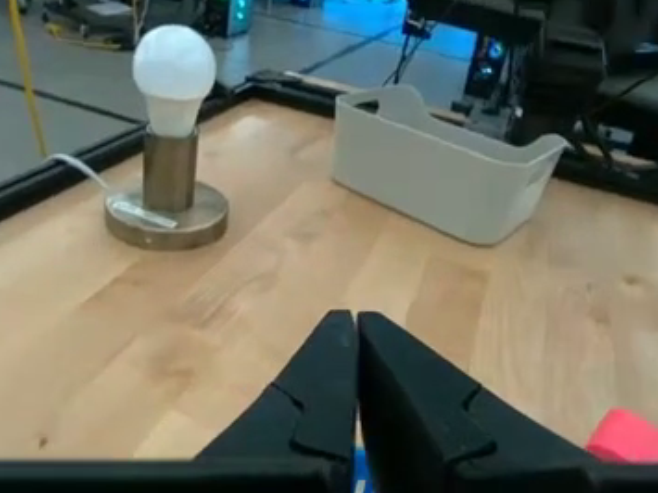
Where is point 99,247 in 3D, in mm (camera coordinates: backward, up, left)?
(-432, -1, 169)

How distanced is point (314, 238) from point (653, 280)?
30.2 centimetres

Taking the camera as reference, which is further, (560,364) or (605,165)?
(605,165)

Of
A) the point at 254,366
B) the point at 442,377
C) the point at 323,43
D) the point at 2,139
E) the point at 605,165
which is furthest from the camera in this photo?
the point at 323,43

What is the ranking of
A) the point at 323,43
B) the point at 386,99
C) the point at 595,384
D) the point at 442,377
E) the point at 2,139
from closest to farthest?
the point at 442,377
the point at 595,384
the point at 386,99
the point at 2,139
the point at 323,43

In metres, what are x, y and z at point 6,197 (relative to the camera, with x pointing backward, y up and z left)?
(-0.441, 0.037, 0.246)

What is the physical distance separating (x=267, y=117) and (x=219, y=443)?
0.72m

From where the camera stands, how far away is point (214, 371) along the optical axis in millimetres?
343

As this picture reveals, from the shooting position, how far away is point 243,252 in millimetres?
461

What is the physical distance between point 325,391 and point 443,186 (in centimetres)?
47.0

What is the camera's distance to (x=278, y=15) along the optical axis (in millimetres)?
5264

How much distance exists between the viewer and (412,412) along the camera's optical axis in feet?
0.23

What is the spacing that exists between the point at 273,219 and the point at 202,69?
151mm

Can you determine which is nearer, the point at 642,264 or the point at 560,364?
the point at 560,364

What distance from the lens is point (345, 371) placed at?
8.0cm

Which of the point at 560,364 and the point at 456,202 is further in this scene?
the point at 456,202

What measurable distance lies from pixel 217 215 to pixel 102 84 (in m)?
3.35

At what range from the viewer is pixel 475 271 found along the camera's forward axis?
0.50 m

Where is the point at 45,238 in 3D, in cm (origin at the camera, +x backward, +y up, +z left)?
(-42.9, 0.6, 20.9)

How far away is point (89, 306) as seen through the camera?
372 millimetres

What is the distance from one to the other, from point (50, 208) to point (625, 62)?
0.99 meters

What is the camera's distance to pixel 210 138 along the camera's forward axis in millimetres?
663

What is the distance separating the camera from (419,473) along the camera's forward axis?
0.07 metres
